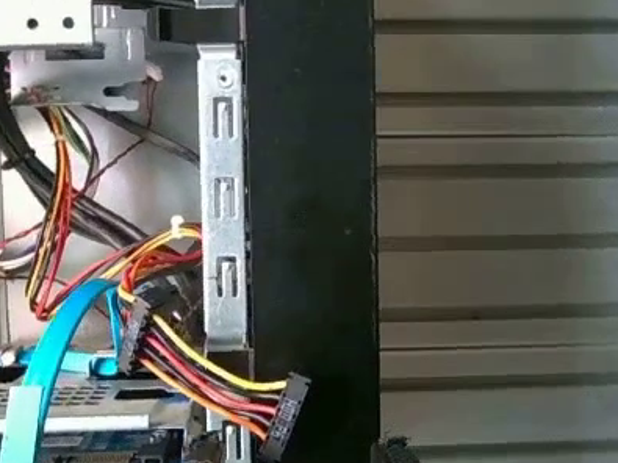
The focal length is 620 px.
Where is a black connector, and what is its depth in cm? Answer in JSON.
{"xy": [282, 426], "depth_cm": 15.6}
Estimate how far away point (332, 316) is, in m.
0.170
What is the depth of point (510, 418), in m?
0.354
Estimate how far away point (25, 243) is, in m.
0.327
